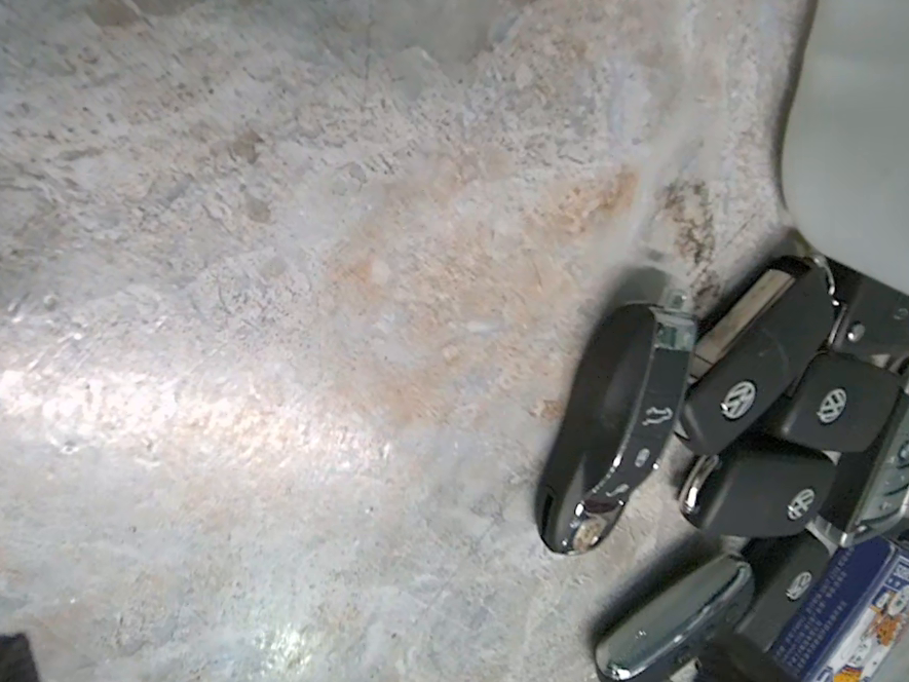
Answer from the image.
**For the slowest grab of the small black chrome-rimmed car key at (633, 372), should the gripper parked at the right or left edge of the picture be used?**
Left

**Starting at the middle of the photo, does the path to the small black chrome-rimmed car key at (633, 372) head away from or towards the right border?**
Towards

